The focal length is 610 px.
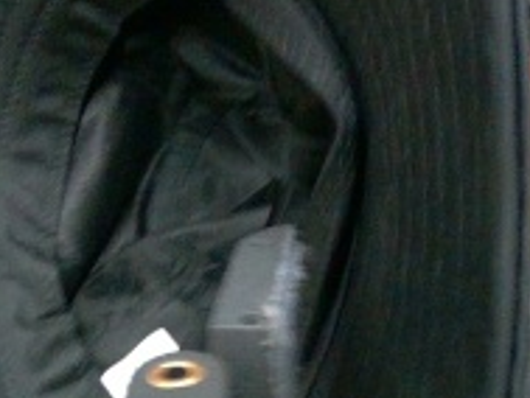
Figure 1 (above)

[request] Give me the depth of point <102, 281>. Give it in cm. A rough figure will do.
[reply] Point <102, 281> sits 25 centimetres from the camera.
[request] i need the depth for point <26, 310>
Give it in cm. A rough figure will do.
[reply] The photo places point <26, 310> at a depth of 23 centimetres.
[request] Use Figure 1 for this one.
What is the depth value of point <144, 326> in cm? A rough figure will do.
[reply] Point <144, 326> is at a depth of 24 centimetres.
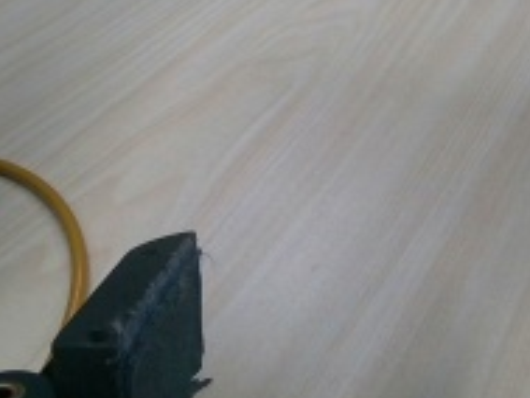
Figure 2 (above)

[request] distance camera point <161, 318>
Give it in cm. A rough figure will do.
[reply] From where the picture was taken, point <161, 318> is about 8 centimetres away.
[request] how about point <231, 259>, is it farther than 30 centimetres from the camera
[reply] No
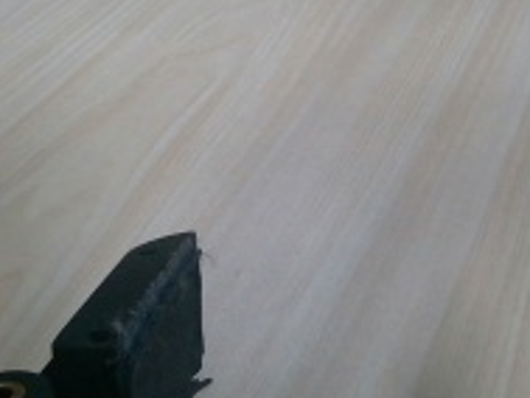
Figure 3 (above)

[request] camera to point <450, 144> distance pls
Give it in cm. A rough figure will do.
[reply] From where the picture was taken, point <450, 144> is about 22 centimetres away.
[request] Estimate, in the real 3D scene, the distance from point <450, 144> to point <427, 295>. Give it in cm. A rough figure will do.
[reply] The distance from point <450, 144> to point <427, 295> is 7 centimetres.
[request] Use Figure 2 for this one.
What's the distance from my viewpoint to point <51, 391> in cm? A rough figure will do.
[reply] The depth of point <51, 391> is 7 centimetres.
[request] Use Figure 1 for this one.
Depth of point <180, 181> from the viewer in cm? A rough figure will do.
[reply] Seen from the camera, point <180, 181> lies at a depth of 25 centimetres.
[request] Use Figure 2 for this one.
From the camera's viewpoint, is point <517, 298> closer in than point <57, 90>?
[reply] Yes
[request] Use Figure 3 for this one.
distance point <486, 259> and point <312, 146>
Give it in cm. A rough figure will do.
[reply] Point <486, 259> and point <312, 146> sit about 8 centimetres from each other.
